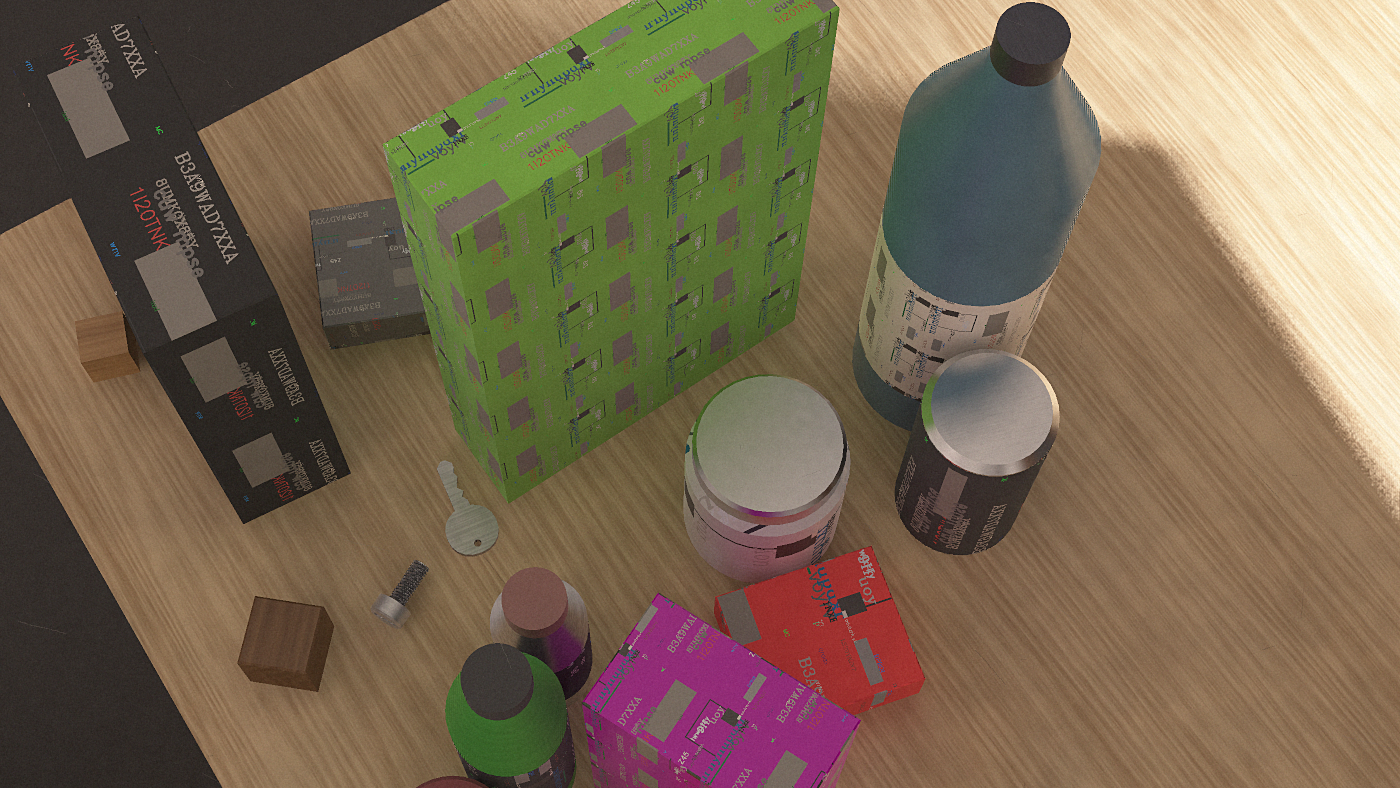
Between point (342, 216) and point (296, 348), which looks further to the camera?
point (342, 216)

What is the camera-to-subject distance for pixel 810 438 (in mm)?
911

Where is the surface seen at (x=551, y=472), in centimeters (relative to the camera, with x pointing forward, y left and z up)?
(100.0, 7.9, -4.2)

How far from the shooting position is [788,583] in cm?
95.4

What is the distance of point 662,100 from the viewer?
759mm

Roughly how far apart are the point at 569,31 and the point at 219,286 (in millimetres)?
377

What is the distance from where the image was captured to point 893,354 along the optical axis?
0.956 meters

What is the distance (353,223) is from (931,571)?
0.367 meters

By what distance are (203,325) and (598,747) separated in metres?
0.255

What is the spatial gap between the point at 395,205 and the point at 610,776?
346 mm

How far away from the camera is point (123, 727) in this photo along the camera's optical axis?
160.9cm

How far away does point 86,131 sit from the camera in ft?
2.762

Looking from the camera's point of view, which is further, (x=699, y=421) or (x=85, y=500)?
(x=85, y=500)

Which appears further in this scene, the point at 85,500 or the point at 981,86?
the point at 85,500

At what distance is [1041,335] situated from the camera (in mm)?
1045

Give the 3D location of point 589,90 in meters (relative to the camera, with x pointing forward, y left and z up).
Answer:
(0.760, 0.045, 0.123)

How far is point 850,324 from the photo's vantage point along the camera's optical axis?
104.6 centimetres
